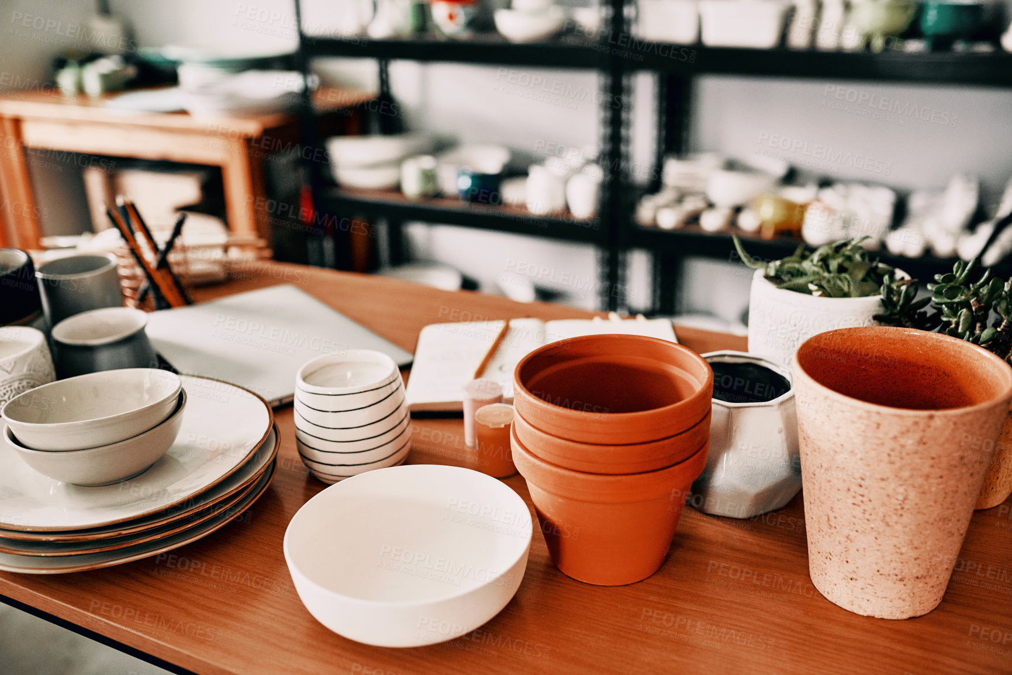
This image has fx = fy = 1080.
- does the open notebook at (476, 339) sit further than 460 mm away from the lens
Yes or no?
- Yes
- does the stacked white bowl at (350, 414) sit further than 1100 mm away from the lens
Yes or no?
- No
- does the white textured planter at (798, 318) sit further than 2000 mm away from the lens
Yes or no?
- No
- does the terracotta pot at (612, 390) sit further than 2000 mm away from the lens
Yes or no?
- No
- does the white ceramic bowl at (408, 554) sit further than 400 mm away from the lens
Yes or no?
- Yes
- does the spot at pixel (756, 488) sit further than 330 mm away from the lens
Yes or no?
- Yes
